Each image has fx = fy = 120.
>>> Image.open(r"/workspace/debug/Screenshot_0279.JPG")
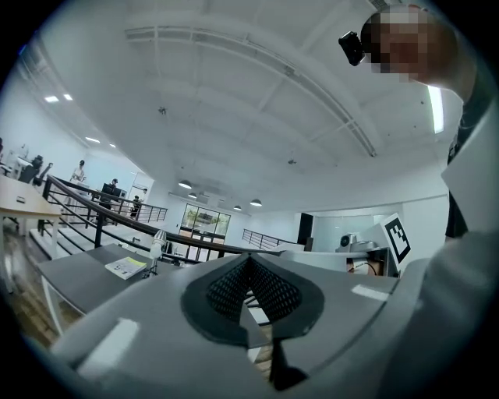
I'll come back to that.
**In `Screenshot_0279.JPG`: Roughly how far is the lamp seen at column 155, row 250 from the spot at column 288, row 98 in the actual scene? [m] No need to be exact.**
2.8 m

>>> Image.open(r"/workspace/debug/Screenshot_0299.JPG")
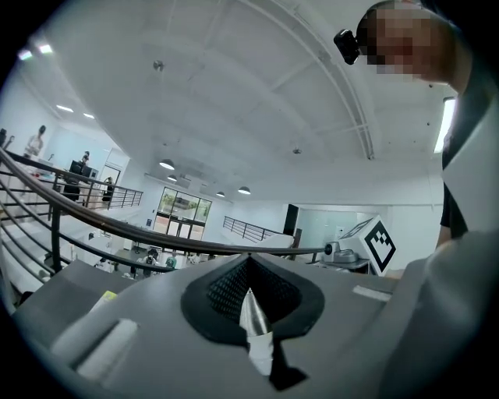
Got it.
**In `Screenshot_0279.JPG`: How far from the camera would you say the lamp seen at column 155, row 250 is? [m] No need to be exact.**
0.4 m

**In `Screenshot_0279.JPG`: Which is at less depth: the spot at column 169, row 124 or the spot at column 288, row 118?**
The spot at column 288, row 118

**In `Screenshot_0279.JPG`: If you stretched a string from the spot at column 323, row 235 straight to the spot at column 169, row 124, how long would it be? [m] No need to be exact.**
7.5 m

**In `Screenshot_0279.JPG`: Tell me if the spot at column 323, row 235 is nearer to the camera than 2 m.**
No

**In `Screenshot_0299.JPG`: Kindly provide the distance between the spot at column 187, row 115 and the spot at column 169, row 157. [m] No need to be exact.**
3.6 m

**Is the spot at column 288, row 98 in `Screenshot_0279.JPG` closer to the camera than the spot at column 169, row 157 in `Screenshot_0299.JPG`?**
Yes

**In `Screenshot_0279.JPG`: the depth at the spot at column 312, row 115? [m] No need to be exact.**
2.0 m

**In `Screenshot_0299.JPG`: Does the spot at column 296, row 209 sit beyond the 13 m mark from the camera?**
No

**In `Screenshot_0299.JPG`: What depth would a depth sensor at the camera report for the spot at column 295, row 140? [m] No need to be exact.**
3.1 m

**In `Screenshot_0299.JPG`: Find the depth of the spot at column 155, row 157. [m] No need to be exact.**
5.1 m

